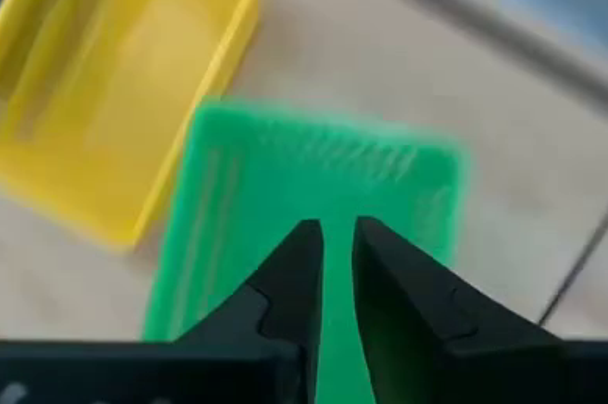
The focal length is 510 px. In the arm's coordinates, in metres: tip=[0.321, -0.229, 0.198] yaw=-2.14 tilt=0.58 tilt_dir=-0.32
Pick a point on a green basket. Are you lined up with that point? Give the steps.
Green basket: at (232, 216)
Where the gripper would land: (360, 250)
Gap right in the picture ≈ -0.055 m
Gap up in the picture ≈ 0.014 m
Picture right, in the arm's axes = (cos(yaw), sin(yaw)) = (cos(-2.14), sin(-2.14)) = (-0.539, -0.842)
Picture up, in the arm's axes = (-sin(yaw), cos(yaw)) = (0.842, -0.539)
Move = gap right * picture right + gap up * picture up = -0.055 * (-0.539, -0.842) + 0.014 * (0.842, -0.539) = (0.041, 0.039) m
Target = tip + move = (0.321, -0.229) + (0.041, 0.039) = (0.362, -0.190) m
Distance to move = sqrt(0.041^2 + 0.039^2) = 0.057 m
Lined up (within 0.02 m)? 0.057 >= 0.02, so no
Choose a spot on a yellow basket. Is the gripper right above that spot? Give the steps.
Yellow basket: at (118, 35)
Where the gripper would land: (360, 250)
Gap right in the picture ≈ -0.141 m
Gap up in the picture ≈ 0.127 m
Picture right, in the arm's axes = (cos(yaw), sin(yaw)) = (cos(-2.14), sin(-2.14)) = (-0.539, -0.842)
Picture up, in the arm's axes = (-sin(yaw), cos(yaw)) = (0.842, -0.539)
Move = gap right * picture right + gap up * picture up = -0.141 * (-0.539, -0.842) + 0.127 * (0.842, -0.539) = (0.183, 0.050) m
Target = tip + move = (0.321, -0.229) + (0.183, 0.050) = (0.504, -0.179) m
Distance to move = sqrt(0.183^2 + 0.050^2) = 0.190 m
Lined up (within 0.02 m)? 0.190 >= 0.02, so no
